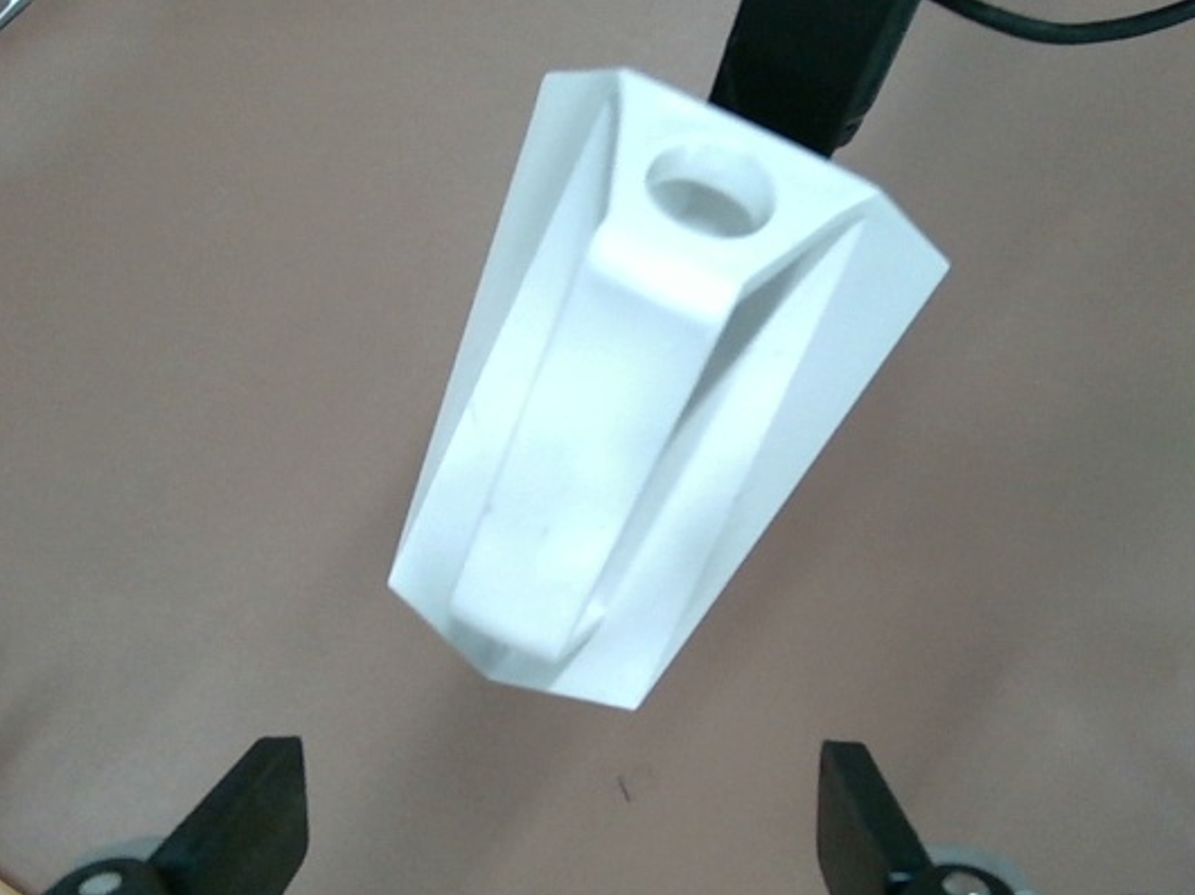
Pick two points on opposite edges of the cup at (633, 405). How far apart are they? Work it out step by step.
True span ≈ 9.7 cm
Edges: (465, 329), (799, 482)
Span in the image = √((799 − 465)² + (482 − 329)²) = 367 px
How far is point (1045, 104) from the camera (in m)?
0.653
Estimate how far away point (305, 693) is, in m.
0.576
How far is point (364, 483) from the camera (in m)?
0.585
